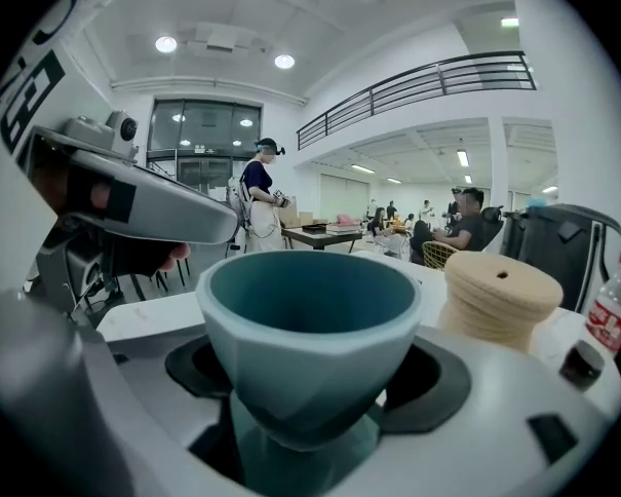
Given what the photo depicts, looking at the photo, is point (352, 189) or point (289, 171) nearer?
point (289, 171)

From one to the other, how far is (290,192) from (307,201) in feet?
2.655

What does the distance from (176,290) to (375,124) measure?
14.488ft

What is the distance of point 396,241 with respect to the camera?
2.933m

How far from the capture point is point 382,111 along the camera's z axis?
234.2 centimetres

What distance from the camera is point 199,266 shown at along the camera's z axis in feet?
7.808

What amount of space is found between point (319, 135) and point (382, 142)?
6.630ft

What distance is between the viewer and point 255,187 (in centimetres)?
131.0

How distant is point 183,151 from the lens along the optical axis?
345.8 cm

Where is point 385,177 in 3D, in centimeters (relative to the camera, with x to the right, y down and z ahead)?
(297.3, -282.5, 547.4)

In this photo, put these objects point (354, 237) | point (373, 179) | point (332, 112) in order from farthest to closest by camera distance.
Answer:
point (373, 179) → point (332, 112) → point (354, 237)

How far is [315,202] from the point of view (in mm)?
6296

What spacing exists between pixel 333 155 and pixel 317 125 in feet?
3.544

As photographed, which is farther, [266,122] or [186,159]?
[266,122]

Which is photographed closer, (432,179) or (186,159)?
(186,159)

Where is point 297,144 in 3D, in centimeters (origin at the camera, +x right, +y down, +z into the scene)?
(-49.3, -387.4, 509.9)

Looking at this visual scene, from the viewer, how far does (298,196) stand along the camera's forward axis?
228.92 inches

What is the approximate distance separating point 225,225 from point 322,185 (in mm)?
6675

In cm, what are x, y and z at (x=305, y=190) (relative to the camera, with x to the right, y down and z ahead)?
(-20.1, -229.9, 590.2)

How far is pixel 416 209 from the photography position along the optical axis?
17.496 feet

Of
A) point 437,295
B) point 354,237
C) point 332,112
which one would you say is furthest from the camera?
point 332,112

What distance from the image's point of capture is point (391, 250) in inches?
116.28

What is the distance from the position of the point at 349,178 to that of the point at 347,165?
46.13 inches
